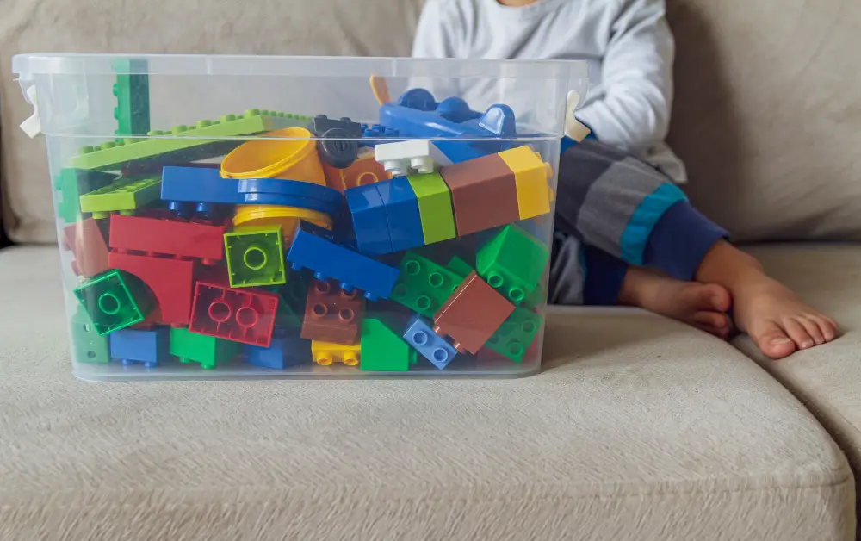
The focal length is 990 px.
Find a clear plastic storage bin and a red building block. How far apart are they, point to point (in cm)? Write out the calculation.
Clear plastic storage bin: at (301, 214), depth ≈ 55.1 cm
Red building block: at (169, 236), depth ≈ 55.9 cm
Offset across the image ≈ 7.7 cm
Depth offset = 55.9 - 55.1 = 0.8 cm
Straight-line distance = √(offset across the image² + depth offset²) = √(7.7² + 0.8²) = 7.7 cm
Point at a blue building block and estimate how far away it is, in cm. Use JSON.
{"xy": [339, 263], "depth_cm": 55.7}
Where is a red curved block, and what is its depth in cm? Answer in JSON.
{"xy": [162, 282], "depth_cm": 56.5}
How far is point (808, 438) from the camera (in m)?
0.513
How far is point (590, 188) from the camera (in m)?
0.756
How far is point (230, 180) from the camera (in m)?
0.548
